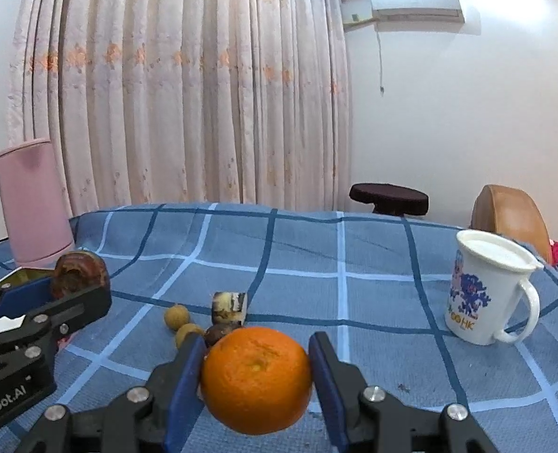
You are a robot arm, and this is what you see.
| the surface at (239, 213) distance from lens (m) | 0.455 |
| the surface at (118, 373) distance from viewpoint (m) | 0.189 |
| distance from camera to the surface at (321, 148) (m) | 2.211 |
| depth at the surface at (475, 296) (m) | 0.223 |
